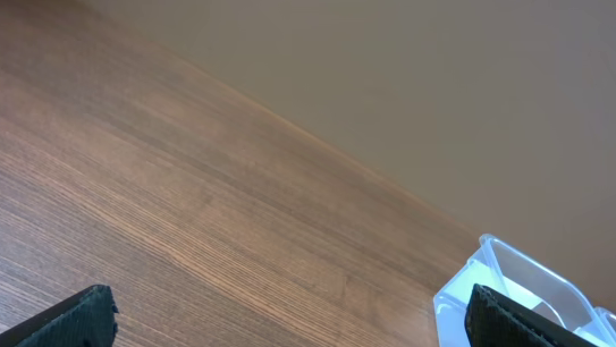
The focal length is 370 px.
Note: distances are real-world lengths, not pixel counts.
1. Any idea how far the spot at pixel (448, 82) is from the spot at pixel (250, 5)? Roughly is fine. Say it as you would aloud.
three hundred twenty-two millimetres
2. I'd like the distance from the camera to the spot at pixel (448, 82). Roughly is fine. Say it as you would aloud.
five hundred fifty-eight millimetres
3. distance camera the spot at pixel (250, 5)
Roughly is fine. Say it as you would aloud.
five hundred fifty-six millimetres
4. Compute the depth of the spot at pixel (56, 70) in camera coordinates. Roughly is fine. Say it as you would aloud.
four hundred eight millimetres
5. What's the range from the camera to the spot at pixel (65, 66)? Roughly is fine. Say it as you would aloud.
four hundred twenty-three millimetres
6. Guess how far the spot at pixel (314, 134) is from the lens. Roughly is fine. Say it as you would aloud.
six hundred thirty-four millimetres
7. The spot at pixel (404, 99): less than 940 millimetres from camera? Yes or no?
yes
